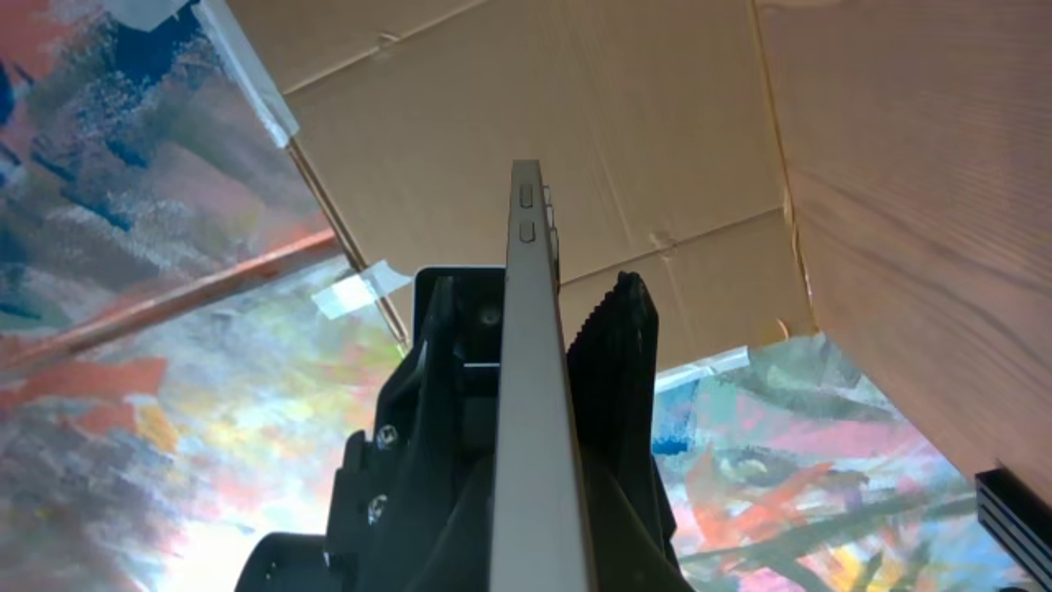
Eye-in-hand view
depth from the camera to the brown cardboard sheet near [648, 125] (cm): 67
